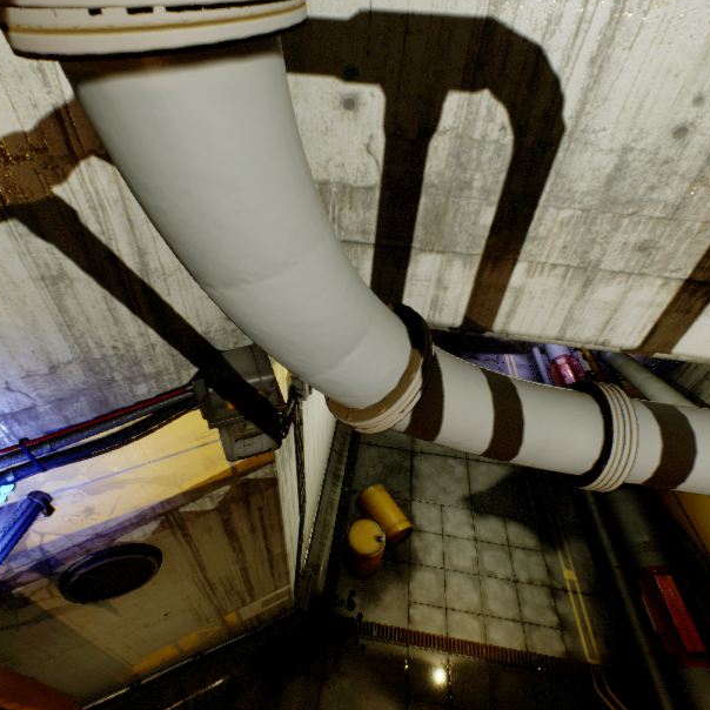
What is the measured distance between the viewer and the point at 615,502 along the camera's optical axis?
8973 mm

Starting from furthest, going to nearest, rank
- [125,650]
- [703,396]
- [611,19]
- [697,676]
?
[703,396]
[697,676]
[125,650]
[611,19]

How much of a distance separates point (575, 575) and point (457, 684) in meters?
3.53

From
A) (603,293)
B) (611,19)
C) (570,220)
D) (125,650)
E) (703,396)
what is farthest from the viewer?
(703,396)

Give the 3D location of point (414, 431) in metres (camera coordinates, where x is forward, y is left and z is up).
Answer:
(1.92, -0.30, -0.40)

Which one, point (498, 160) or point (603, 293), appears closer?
point (498, 160)

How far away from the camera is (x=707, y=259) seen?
75.3 inches

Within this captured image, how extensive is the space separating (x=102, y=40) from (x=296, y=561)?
21.9ft

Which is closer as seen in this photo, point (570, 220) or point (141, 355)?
point (570, 220)

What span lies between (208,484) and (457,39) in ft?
11.8

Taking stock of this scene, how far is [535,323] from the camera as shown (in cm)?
226

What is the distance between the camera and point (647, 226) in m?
1.85

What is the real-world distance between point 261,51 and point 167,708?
8.80 m

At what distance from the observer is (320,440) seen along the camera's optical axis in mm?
7098

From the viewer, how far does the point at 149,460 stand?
2.95m

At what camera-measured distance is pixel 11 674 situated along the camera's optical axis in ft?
8.28

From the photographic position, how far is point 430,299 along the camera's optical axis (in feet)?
7.38

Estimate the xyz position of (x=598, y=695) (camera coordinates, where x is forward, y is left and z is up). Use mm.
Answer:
(6625, -4326, -6044)

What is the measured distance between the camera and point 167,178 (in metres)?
0.90

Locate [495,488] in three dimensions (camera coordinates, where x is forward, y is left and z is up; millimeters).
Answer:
(9699, -3618, -3449)

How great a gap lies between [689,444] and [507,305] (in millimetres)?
1200

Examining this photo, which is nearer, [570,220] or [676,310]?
[570,220]

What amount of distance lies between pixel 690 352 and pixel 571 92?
165 cm
